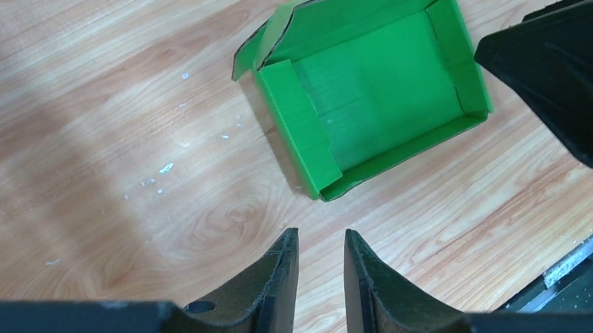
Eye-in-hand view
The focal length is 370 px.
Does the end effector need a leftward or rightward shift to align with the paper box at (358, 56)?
Right.
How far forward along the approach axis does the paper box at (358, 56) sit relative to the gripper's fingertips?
0.131 m.
